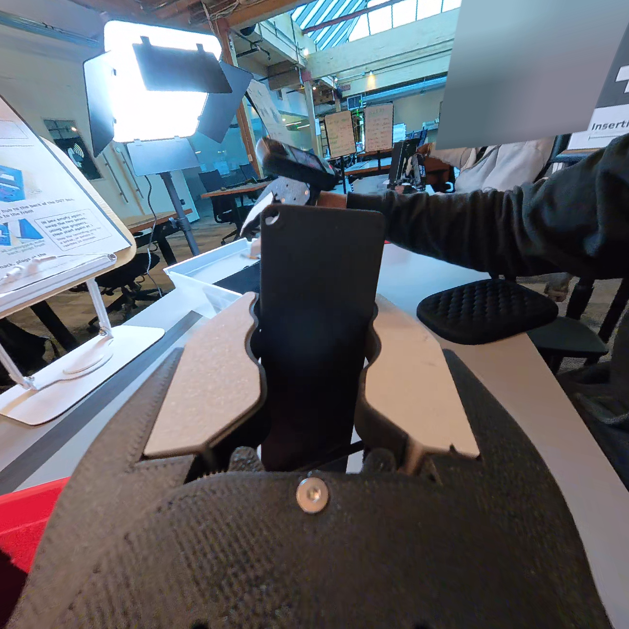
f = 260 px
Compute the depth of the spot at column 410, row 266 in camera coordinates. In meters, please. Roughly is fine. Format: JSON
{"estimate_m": 0.60}
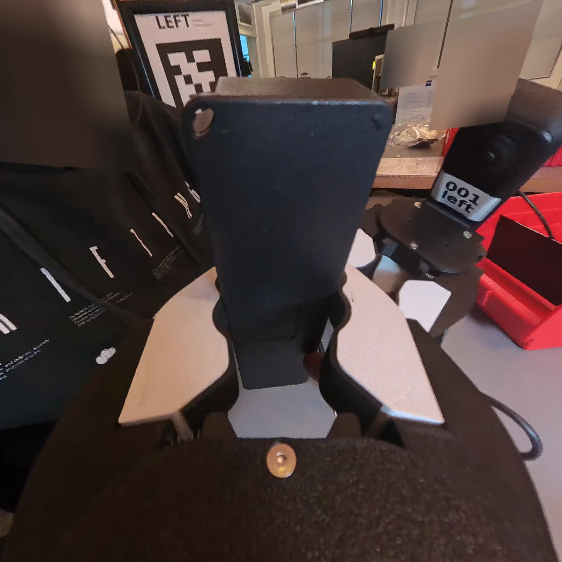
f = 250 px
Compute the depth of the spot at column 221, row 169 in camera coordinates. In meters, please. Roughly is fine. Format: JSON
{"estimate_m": 0.06}
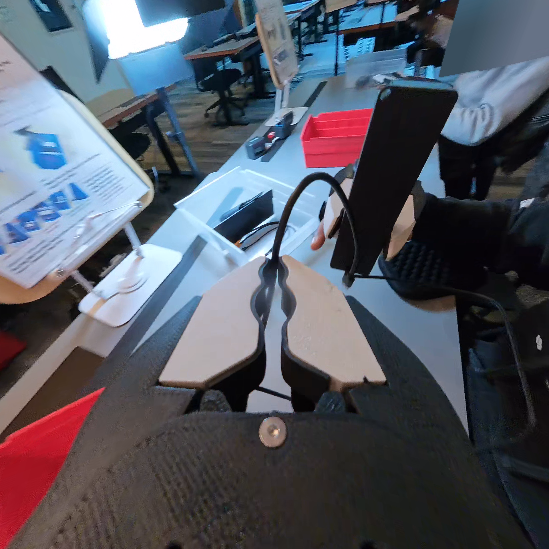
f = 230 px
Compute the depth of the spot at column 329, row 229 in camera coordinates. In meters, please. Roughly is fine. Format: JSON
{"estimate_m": 0.23}
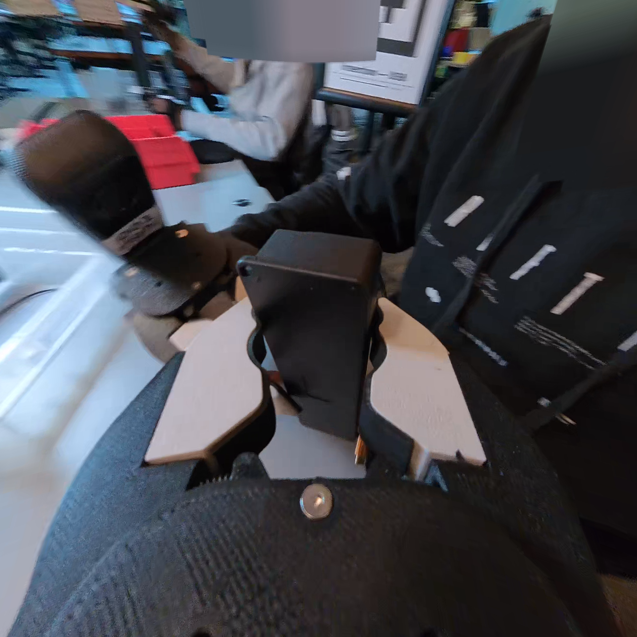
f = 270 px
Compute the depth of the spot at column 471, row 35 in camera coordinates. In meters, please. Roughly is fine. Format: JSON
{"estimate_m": 3.13}
